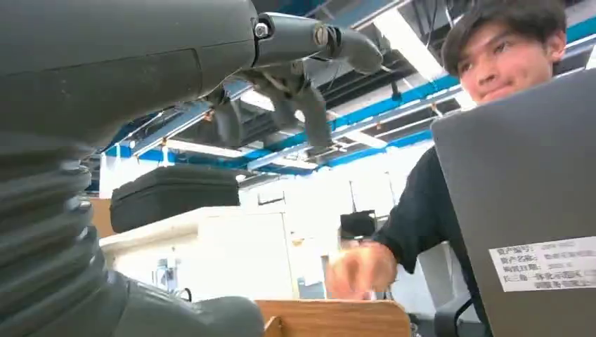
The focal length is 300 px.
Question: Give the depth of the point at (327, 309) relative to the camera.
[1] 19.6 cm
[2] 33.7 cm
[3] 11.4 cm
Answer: 1

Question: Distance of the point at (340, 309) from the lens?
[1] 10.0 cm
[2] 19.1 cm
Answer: 2

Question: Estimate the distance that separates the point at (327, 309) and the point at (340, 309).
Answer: 1.0 cm.

